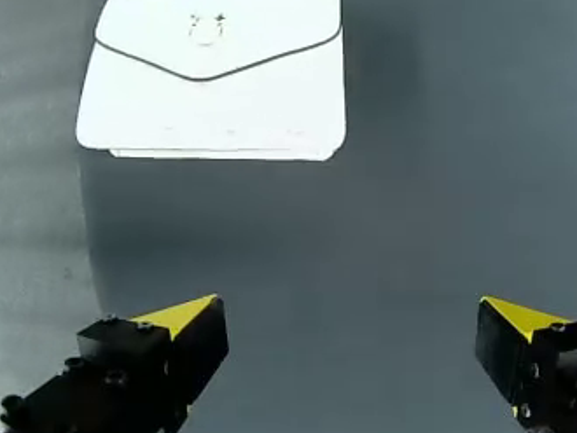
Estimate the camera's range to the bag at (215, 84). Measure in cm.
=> 23.9
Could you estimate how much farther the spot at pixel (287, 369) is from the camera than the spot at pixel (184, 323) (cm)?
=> 23.2
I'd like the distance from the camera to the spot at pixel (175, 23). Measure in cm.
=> 23.6
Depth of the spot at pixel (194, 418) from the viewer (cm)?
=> 33.2
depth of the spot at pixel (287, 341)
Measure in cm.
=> 32.2
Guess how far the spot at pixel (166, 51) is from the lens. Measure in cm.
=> 23.5
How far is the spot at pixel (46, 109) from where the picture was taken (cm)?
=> 30.5
